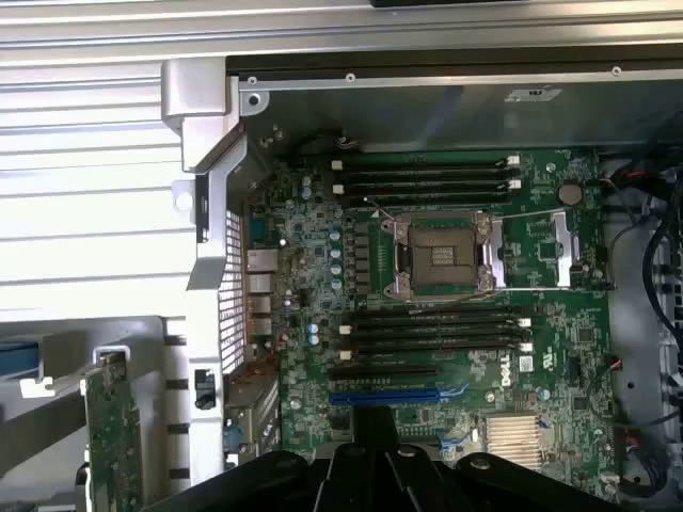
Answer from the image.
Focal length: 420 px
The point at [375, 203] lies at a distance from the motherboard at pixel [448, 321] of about 11.9 centimetres.
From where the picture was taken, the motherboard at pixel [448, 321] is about 35.7 centimetres away.
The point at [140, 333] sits 37.3 centimetres from the camera.
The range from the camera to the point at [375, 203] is 36.2 centimetres.
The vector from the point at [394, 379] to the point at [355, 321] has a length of 5.9 centimetres.
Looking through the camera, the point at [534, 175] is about 36.6 centimetres away.
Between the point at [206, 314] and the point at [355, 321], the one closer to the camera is the point at [206, 314].
